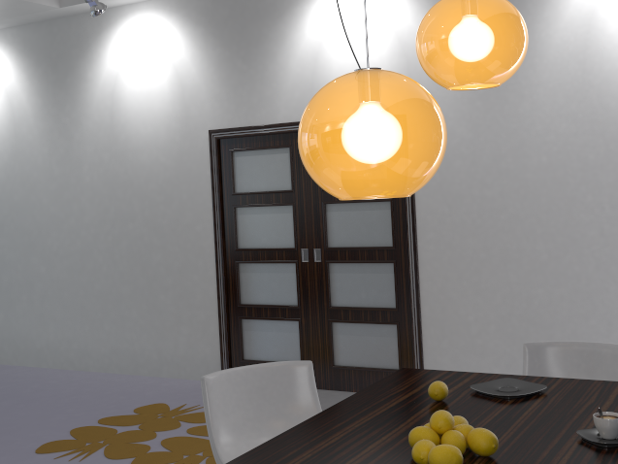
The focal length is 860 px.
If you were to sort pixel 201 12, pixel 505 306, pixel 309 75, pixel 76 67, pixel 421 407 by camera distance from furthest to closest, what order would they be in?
pixel 76 67
pixel 201 12
pixel 309 75
pixel 505 306
pixel 421 407

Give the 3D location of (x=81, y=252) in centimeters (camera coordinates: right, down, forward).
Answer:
(-204, 19, 773)

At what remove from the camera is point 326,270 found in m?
6.56

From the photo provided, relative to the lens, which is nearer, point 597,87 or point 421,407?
point 421,407

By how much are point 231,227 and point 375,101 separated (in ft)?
16.8

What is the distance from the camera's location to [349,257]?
255 inches

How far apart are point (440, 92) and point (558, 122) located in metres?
0.84

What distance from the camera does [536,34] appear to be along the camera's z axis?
223 inches

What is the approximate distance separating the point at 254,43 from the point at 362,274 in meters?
2.00

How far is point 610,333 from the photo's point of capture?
5.58 m

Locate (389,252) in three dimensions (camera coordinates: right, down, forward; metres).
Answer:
(0.59, 0.15, 6.31)

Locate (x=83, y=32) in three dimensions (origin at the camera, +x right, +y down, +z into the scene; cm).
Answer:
(-200, -177, 755)

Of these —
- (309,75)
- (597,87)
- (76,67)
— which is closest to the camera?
(597,87)

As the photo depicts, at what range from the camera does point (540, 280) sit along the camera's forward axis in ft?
18.9

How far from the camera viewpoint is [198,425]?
5.82 metres

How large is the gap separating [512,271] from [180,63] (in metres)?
3.19

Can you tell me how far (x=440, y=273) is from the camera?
6107 millimetres

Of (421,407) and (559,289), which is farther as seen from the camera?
(559,289)

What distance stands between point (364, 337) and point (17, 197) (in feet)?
12.2

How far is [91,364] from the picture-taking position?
7765mm

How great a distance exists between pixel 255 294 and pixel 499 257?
2.03m

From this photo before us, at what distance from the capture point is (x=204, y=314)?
7126mm

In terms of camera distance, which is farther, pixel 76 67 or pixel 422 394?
pixel 76 67
